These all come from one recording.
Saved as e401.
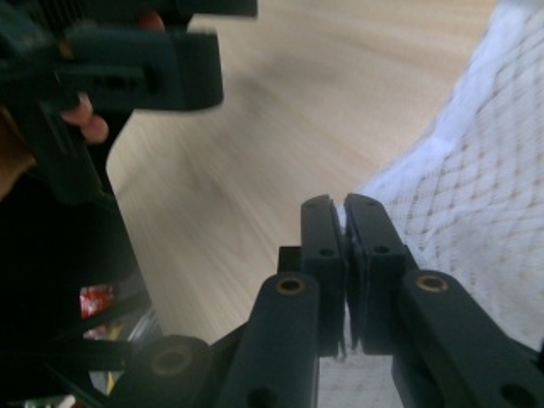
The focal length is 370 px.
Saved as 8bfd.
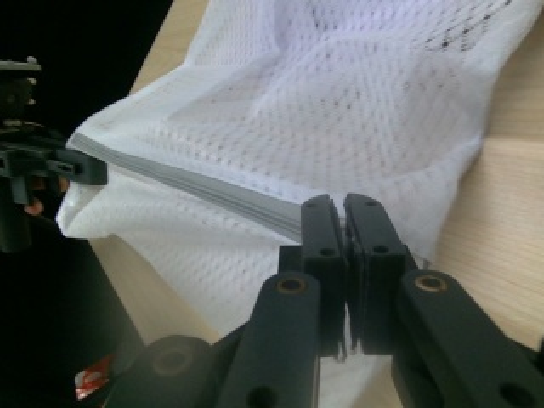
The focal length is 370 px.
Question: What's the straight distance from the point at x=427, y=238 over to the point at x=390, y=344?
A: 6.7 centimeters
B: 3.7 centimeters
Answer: A

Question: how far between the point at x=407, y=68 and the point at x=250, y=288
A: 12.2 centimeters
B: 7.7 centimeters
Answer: A

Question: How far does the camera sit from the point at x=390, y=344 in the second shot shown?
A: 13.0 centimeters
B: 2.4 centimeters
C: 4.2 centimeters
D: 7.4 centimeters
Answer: D

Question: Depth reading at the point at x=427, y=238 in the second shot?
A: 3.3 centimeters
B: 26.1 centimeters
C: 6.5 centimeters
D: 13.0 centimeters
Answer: D

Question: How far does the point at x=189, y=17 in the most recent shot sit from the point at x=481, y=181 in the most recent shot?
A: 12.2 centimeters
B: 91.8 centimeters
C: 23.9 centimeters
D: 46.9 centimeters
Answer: D

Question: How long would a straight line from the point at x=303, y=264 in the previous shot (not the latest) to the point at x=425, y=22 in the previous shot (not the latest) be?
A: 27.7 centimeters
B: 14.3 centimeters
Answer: B

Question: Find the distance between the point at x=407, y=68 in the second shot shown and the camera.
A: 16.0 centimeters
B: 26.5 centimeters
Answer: A

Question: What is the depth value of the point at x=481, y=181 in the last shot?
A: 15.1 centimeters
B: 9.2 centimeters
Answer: A

